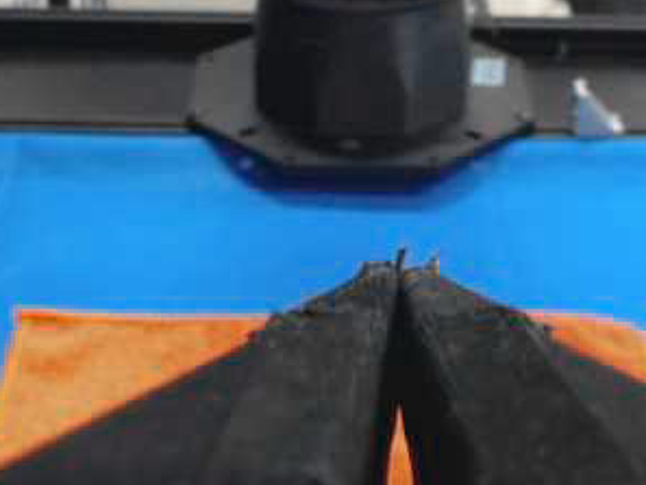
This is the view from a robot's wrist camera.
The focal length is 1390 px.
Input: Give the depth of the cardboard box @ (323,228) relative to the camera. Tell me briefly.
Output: The camera can't see the cardboard box from here.
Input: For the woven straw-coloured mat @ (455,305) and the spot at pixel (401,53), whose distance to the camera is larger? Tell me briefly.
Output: There isn't a woven straw-coloured mat in this view.
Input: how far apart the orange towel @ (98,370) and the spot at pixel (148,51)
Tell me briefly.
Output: Around 14.7 inches.
